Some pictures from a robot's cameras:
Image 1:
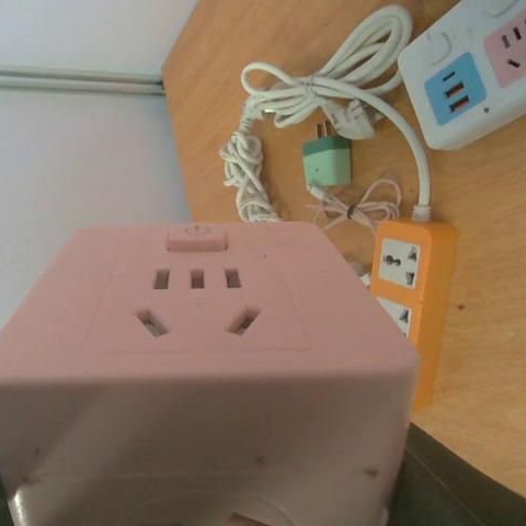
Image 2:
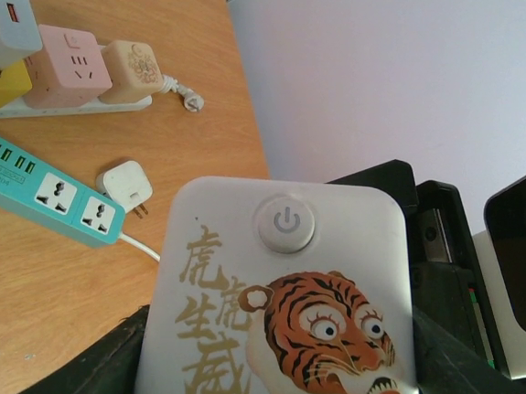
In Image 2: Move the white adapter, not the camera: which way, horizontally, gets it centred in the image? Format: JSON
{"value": "right"}
